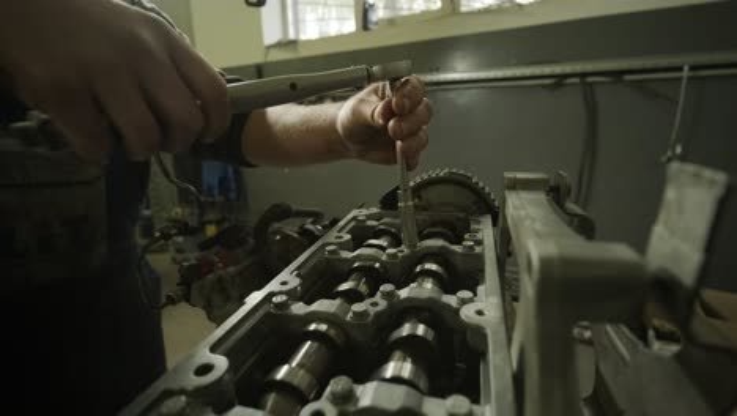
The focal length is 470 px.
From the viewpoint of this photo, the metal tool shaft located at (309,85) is 0.56 metres away.
